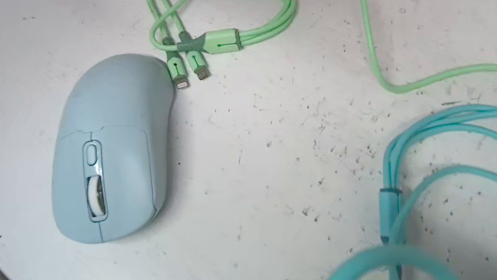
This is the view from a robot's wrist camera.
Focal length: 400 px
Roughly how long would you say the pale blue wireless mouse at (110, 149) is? Tip to tip, the pale blue wireless mouse at (110, 149) measures about 4.0 inches.
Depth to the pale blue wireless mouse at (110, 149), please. The estimated depth of the pale blue wireless mouse at (110, 149) from the camera is 8.1 inches.
